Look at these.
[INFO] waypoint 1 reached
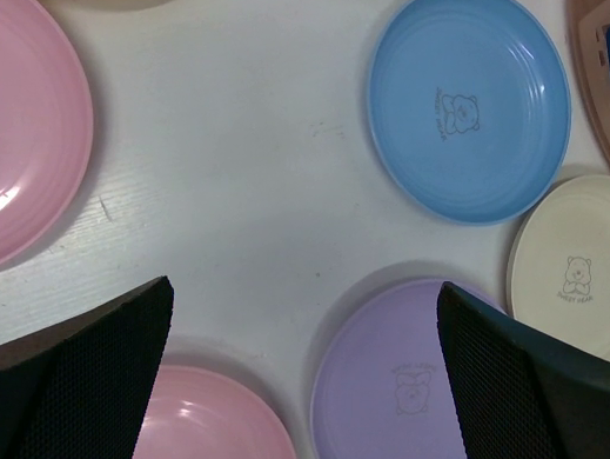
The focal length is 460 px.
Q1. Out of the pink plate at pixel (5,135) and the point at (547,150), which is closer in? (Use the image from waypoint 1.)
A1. The pink plate at pixel (5,135).

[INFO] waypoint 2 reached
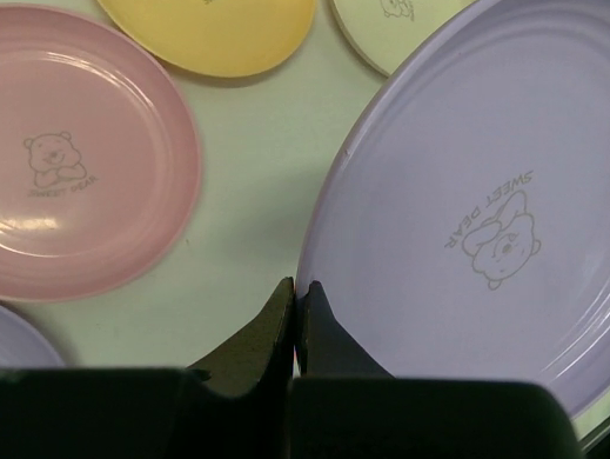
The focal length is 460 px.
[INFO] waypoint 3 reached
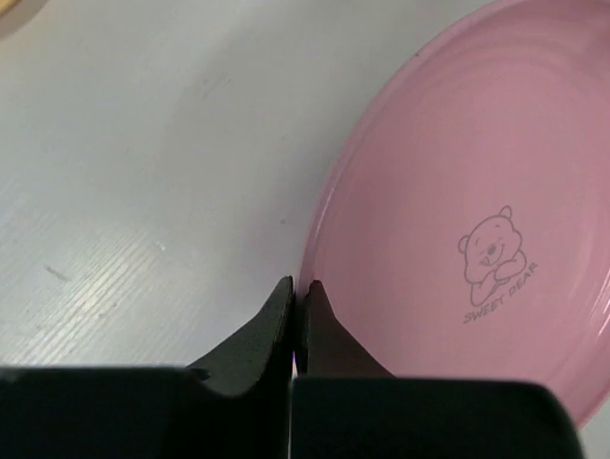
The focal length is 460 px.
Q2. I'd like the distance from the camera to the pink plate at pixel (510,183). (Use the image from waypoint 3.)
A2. 18.1 cm.

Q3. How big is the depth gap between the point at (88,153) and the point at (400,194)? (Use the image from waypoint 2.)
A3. 18.8 cm.

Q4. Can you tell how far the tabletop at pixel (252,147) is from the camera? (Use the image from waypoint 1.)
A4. 34.5 cm.

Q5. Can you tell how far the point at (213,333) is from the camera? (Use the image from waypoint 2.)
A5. 37.6 cm.

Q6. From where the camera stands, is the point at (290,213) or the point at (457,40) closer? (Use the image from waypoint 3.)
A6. The point at (457,40).

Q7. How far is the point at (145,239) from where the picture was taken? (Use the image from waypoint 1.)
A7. 32.5 cm.

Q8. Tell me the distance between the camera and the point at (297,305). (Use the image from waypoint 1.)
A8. 35.6 cm.

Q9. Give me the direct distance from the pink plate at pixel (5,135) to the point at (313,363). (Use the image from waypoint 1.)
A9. 26.5 cm.

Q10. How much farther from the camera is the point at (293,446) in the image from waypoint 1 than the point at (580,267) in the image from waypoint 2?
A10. 15.4 cm.

